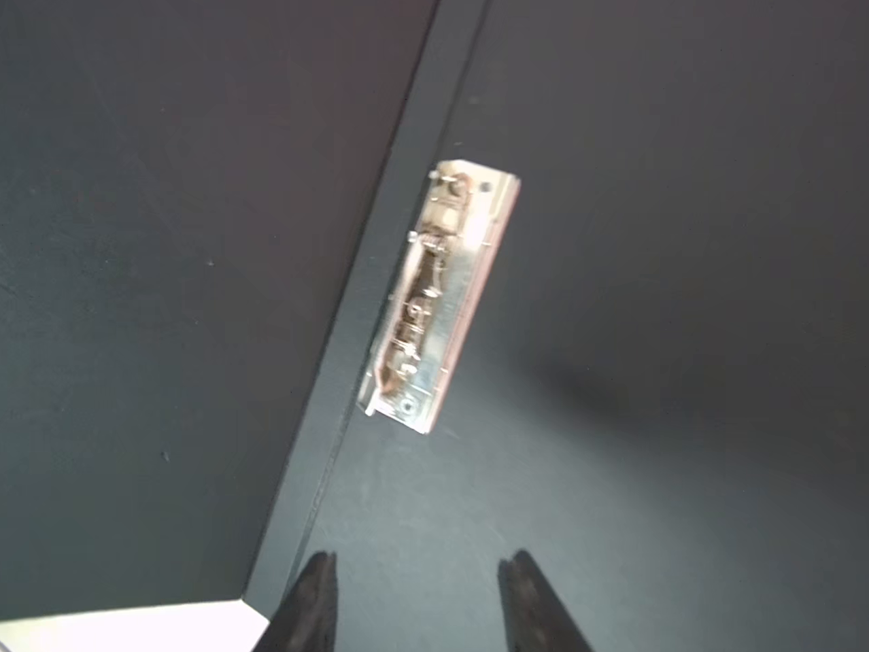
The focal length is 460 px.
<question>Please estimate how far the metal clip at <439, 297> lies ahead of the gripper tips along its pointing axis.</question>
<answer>Around 0.10 m forward.</answer>
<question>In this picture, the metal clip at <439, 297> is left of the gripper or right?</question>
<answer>Right, that's it.</answer>
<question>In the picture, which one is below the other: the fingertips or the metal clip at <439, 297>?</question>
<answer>In the picture, the fingertips are below the metal clip at <439, 297>.</answer>
